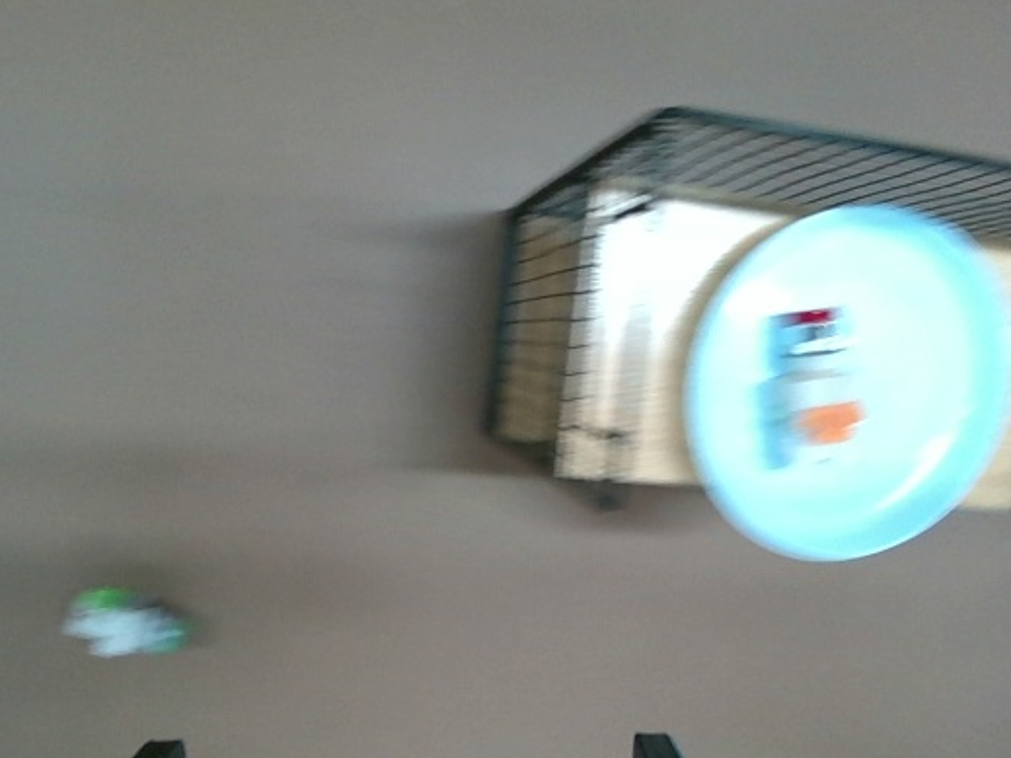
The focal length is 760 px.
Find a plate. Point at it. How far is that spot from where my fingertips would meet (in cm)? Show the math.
Where the fingertips would meet: pixel (414, 753), depth ≈ 16.4 cm
Plate: pixel (926, 361), depth ≈ 40.4 cm
Forward = object depth - fingertip depth = 40.4 - 16.4 = 24.0 cm
Right of the fingertips ≈ 26.1 cm
Down from the fingertips ≈ -12.0 cm
Total distance = √(forward² + right² + down²) = √(24.0² + 26.1² + (-12.0)²) = 37.4 cm
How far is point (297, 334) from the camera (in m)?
0.515
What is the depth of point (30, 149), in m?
0.466
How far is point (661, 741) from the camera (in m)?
0.143
